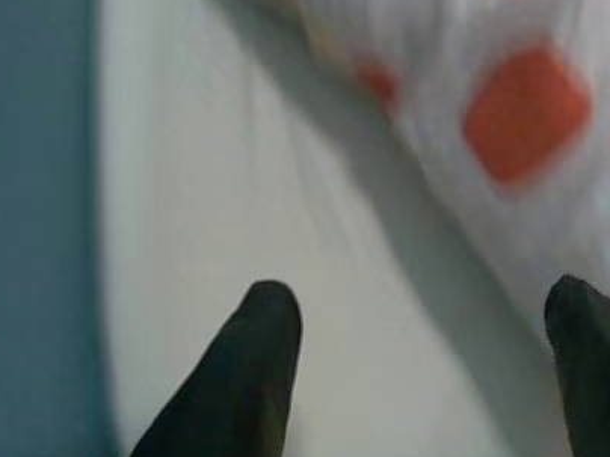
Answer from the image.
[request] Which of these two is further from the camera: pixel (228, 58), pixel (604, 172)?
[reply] My answer is pixel (228, 58).
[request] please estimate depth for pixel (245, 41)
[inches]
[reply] The camera is 16.0in from pixel (245, 41).
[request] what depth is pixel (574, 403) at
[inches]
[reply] I'd estimate 3.5in.
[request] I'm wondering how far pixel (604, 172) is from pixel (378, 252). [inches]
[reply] The distance is about 5.6in.
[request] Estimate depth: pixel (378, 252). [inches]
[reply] 12.7in from the camera.
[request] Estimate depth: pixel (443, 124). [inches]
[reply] It's roughly 10.2in from the lens.
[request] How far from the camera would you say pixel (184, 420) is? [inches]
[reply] 2.9in, roughly.
